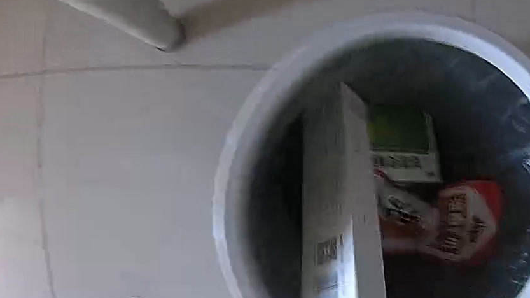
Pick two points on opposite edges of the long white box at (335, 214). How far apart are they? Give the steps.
Real size ~ 5.3 cm
Opposite edges: (301, 214), (378, 214)
Apparent size = 378 - 301 = 77 px
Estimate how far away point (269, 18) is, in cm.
46.4
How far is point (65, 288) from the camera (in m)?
0.487
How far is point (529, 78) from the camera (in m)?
0.226
